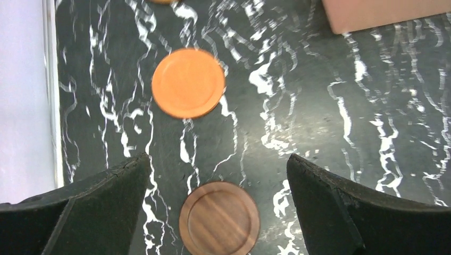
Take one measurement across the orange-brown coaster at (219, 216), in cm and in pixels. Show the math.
Real span ≈ 8.8 cm
Edges: (179, 218), (259, 218)
Span in the image = 259 − 179 = 80 px
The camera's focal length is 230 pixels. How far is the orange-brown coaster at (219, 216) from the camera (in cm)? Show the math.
Depth = focal length × real span ÷ span in the image = 230 × 8.8 ÷ 80 = 25.3 cm
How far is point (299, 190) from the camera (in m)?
0.126
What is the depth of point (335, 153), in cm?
26.9
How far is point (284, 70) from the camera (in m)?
0.290
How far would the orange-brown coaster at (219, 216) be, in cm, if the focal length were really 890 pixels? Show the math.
Depth = focal length × real span ÷ span in the image = 890 × 8.8 ÷ 80 = 97.9 cm
